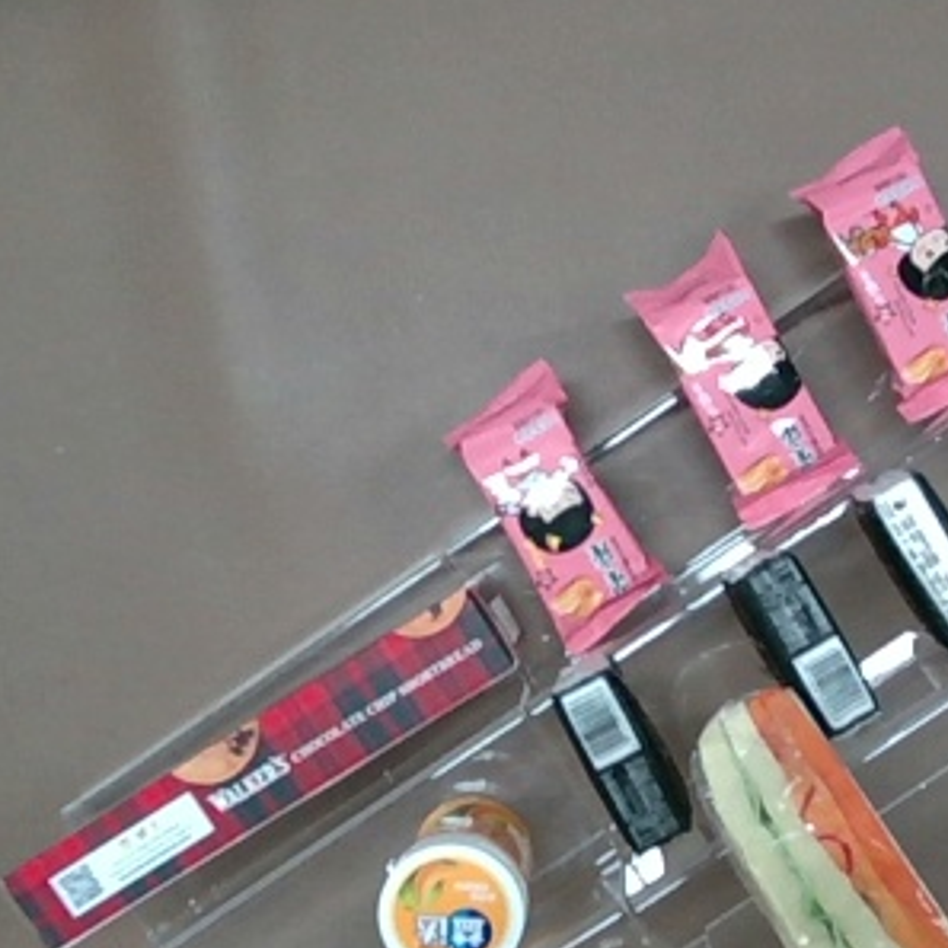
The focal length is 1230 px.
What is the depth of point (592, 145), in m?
0.606
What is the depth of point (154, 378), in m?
0.619
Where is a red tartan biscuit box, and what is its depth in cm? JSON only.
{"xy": [269, 758], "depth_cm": 51.4}
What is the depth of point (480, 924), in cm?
45.6
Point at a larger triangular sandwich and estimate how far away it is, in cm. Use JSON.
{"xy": [837, 901], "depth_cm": 40.6}
